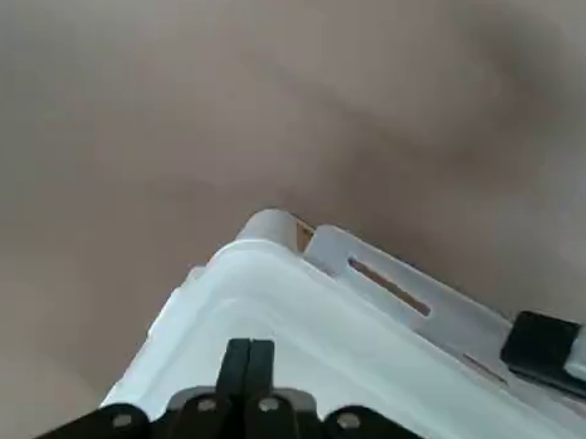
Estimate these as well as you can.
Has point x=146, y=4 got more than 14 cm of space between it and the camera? yes
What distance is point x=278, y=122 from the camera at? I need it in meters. 0.28 m
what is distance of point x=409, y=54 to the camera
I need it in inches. 11 in
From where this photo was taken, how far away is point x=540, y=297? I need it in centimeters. 30 cm
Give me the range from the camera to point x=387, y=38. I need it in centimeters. 27 cm
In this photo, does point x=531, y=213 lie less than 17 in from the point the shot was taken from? yes
